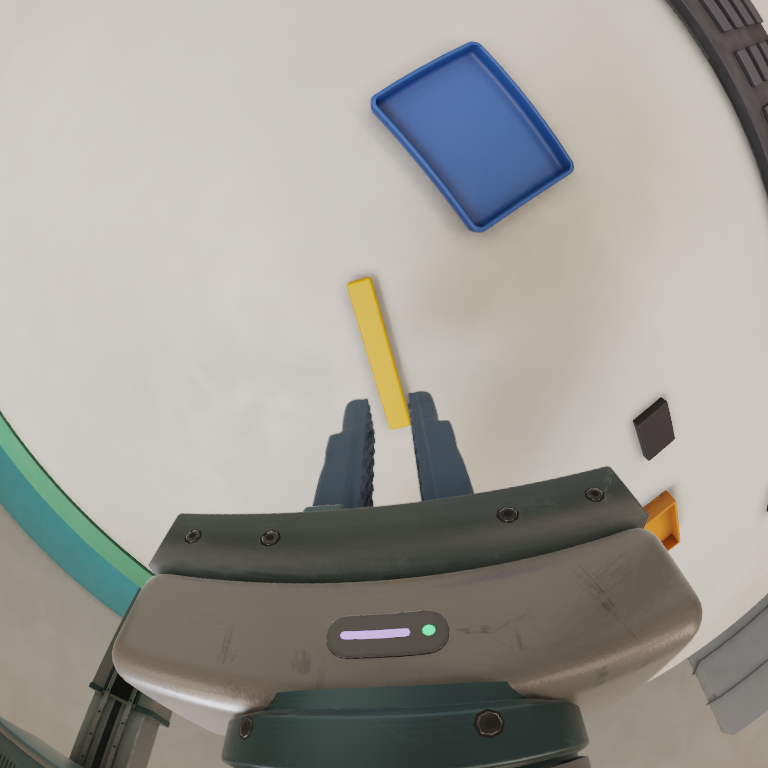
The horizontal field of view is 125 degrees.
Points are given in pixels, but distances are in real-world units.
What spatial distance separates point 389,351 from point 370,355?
0.038 ft

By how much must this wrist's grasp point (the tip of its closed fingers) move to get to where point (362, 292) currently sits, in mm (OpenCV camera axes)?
(-16, -66, 34)

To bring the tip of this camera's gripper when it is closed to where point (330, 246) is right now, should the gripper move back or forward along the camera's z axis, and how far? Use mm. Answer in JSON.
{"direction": "forward", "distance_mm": 31}

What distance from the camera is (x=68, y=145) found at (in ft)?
0.487

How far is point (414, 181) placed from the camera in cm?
17.9

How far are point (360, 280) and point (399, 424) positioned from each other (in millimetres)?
96

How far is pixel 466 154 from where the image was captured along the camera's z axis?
0.169 metres

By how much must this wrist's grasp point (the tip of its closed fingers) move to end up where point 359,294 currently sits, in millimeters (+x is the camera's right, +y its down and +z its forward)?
(-17, -65, 35)

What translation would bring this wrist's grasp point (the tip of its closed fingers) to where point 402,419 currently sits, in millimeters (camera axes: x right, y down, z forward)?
(9, 9, 67)

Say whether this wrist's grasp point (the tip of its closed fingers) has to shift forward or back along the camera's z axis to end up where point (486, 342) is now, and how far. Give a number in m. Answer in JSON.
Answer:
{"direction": "forward", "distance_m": 0.054}

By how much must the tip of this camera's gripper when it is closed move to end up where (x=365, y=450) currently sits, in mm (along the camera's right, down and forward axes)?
(-10, 10, -39)

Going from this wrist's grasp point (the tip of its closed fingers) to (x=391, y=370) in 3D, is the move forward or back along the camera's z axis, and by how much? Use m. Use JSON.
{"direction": "forward", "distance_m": 0.053}

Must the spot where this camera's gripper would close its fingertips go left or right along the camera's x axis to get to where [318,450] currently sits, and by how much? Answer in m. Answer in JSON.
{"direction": "left", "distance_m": 0.050}

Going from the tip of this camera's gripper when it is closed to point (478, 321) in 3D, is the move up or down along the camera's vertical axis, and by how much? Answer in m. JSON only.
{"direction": "up", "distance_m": 0.053}

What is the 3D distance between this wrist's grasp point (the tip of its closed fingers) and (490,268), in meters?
0.110

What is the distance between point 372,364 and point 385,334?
20 mm

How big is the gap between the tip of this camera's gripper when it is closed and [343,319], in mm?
77

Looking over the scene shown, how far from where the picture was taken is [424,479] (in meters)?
0.101

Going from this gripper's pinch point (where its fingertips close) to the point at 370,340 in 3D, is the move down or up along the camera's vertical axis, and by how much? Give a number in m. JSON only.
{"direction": "up", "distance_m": 0.040}

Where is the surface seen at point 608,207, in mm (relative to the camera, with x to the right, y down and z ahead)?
(148, -116, 179)
